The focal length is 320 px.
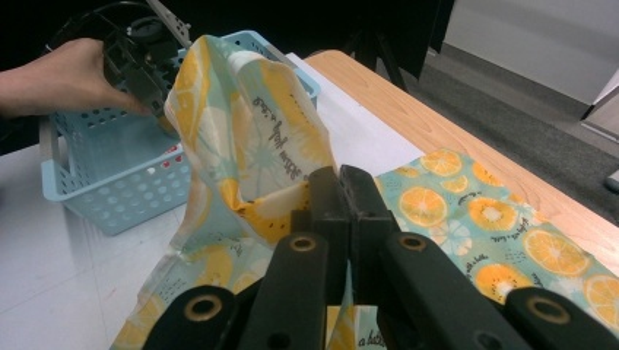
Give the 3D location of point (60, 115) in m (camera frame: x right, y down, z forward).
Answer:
(-0.313, -0.074, 0.397)

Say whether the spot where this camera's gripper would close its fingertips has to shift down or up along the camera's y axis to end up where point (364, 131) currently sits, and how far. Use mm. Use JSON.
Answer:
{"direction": "up", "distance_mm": 66}

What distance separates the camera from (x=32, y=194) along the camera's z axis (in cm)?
39.3

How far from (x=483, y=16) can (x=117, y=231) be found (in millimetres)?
1782

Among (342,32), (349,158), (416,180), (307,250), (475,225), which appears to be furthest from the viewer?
(342,32)

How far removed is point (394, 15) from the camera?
1299 millimetres

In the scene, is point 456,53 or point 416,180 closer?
point 416,180

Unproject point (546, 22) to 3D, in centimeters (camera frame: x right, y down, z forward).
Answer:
(99.5, -63.7, 131.8)

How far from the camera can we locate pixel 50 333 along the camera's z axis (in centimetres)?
28.5

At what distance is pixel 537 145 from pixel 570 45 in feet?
1.404

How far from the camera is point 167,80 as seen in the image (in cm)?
40.9

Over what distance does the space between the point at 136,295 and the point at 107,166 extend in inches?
7.85

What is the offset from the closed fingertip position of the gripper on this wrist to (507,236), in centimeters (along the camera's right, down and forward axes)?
(18.9, 5.6, 20.3)

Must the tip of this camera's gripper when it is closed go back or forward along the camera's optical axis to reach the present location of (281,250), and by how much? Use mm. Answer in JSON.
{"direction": "back", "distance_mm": 42}

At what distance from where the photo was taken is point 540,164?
1.227m

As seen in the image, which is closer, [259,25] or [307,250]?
[307,250]

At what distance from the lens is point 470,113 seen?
1447 millimetres

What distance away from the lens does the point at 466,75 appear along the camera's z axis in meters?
1.645

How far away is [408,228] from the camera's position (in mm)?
334

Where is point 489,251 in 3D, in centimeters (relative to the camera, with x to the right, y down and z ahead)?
(17.8, 7.6, 31.1)

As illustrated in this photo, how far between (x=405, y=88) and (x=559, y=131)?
26.36 inches

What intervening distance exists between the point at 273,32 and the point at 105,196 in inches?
41.49

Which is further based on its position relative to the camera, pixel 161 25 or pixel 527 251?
pixel 161 25

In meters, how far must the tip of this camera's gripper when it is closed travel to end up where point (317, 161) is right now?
0.024

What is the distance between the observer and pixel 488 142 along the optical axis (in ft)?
4.339

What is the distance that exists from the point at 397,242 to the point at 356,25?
154.5cm

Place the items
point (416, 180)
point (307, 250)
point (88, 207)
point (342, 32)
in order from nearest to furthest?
1. point (307, 250)
2. point (88, 207)
3. point (416, 180)
4. point (342, 32)
